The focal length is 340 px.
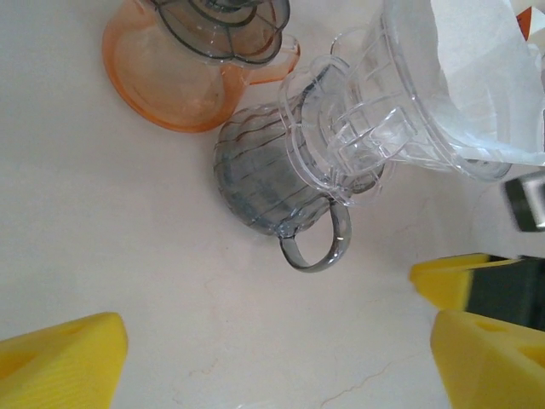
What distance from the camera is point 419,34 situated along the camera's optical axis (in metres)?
0.12

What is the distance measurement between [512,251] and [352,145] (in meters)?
0.49

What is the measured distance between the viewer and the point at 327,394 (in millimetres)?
279

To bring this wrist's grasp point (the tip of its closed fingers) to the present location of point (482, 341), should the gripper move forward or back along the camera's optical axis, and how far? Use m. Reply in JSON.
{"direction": "back", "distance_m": 0.021}

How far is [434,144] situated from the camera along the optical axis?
0.13 metres

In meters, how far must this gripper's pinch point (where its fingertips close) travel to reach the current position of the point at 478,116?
0.11

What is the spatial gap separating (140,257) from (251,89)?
171 millimetres

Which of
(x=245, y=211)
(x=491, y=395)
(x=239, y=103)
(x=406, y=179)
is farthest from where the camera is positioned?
(x=406, y=179)

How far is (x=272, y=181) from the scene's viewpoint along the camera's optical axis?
0.21m

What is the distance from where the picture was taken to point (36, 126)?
201mm

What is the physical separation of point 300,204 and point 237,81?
0.12 metres

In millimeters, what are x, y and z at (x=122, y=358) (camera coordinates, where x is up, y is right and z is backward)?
(-44, -43, -94)

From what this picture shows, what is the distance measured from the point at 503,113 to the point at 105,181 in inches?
8.66

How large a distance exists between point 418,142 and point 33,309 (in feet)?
0.71

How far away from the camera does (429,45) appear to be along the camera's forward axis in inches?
4.80

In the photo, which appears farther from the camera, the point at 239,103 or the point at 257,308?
the point at 239,103

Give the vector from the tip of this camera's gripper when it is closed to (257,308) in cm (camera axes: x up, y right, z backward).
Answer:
(-4.6, -1.3, -16.6)

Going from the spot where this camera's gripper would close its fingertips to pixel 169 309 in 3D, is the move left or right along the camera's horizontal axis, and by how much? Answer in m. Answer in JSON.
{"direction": "left", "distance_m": 0.071}

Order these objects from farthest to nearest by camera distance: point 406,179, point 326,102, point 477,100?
point 406,179, point 326,102, point 477,100

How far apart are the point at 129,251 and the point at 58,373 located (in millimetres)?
157

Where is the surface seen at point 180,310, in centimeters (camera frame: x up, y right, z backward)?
(-7.2, -6.3, -22.7)

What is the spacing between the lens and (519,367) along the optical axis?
2.45 inches

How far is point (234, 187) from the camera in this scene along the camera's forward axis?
0.768 ft

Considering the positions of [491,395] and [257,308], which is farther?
[257,308]

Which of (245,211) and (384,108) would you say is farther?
(245,211)

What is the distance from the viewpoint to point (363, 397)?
0.985 ft

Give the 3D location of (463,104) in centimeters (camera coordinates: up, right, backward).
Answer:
(3.8, 7.2, -12.6)
